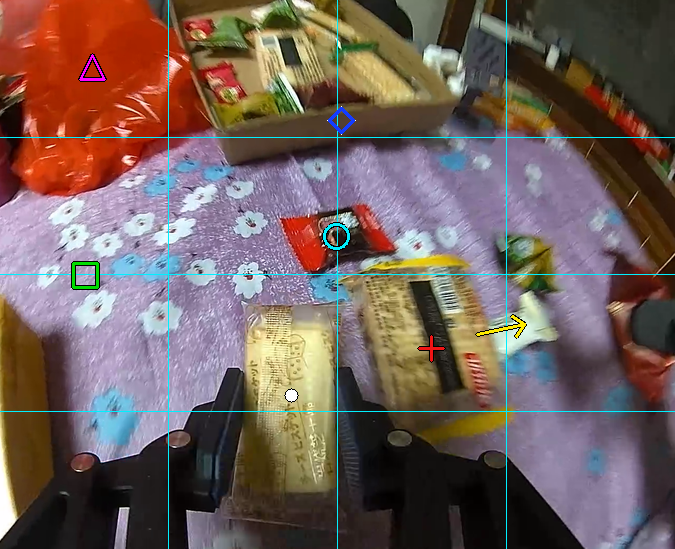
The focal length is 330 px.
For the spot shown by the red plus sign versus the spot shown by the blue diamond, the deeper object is the spot shown by the blue diamond.
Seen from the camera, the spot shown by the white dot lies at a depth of 4.4 inches.
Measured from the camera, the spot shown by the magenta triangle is 5.8 inches away.
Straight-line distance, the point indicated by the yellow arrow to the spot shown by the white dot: 5.4 inches.
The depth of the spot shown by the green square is 5.8 inches.
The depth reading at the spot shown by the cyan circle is 7.0 inches.
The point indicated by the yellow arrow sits 6.5 inches from the camera.
